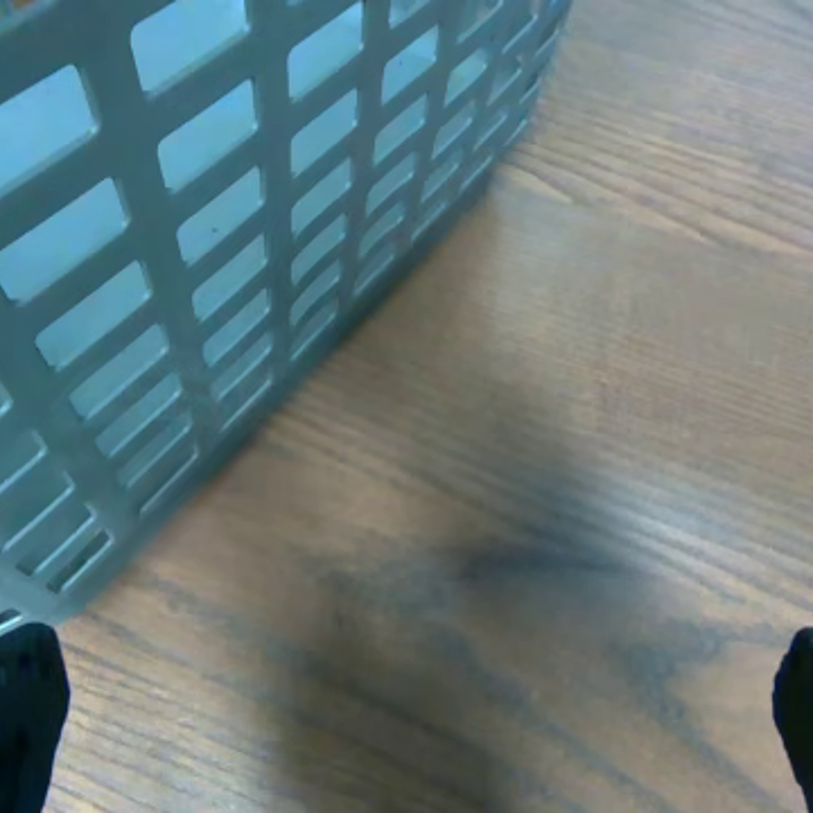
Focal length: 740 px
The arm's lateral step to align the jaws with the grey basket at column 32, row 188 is 2 inches to the left.
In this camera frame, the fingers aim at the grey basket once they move up.
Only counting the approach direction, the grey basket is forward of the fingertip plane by 2 inches.
